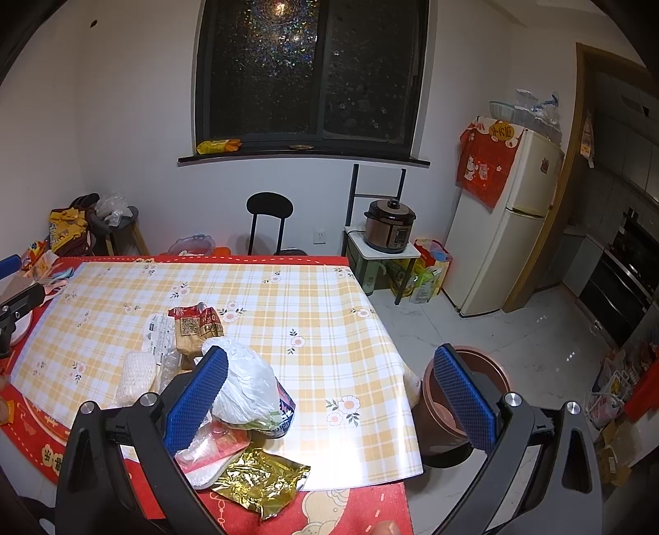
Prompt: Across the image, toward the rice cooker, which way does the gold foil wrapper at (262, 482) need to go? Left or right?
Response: Right

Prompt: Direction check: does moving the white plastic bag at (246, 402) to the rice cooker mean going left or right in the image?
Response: Right

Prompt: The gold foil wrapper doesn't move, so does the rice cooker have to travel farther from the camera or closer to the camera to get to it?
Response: Closer

